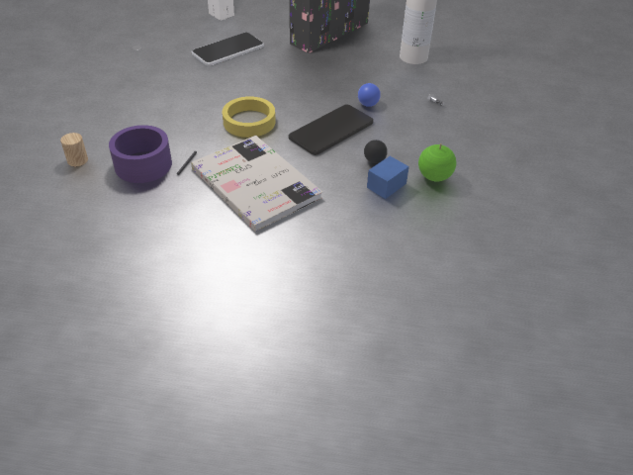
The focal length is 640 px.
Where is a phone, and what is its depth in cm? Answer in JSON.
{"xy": [330, 129], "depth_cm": 115.4}
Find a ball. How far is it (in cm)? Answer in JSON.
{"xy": [369, 94], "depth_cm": 119.2}
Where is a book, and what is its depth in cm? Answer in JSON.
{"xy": [256, 182], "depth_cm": 103.4}
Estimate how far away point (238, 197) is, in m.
1.007
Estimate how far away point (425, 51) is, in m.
1.330
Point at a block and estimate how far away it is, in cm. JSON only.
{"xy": [387, 177], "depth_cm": 101.4}
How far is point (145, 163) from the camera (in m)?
1.024
